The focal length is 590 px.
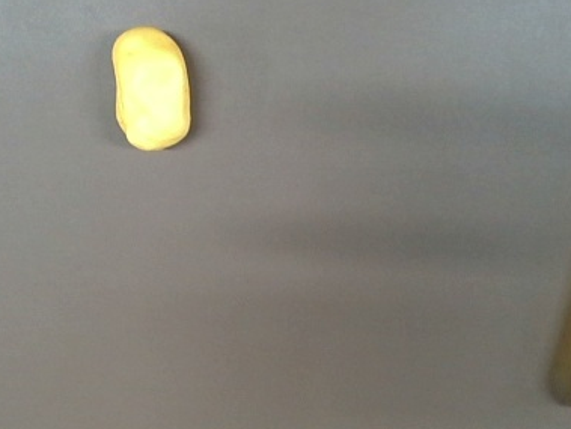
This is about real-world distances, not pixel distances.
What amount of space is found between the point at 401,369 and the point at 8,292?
1.232 feet

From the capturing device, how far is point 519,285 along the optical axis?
21.55 inches

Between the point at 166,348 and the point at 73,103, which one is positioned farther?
the point at 166,348

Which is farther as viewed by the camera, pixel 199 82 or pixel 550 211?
pixel 550 211

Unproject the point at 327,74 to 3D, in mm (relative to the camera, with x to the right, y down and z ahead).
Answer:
(33, -112, 482)

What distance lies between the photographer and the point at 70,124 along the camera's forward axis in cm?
47.4

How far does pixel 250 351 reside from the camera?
54.4cm

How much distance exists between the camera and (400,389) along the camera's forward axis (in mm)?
567

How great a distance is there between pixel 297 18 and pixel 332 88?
0.198ft

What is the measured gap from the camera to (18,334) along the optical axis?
20.49 inches

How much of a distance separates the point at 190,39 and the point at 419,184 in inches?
8.86

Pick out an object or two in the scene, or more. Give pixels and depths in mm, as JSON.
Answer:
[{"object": "potato", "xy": [151, 89], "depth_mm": 428}]

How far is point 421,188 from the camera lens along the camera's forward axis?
515mm

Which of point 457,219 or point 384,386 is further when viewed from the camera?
point 384,386

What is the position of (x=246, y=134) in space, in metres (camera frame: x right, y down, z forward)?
(-0.033, -0.066, 0.490)

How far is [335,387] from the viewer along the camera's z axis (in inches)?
22.09

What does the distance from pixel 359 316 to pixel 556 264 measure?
0.595ft

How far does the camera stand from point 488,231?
0.531 metres
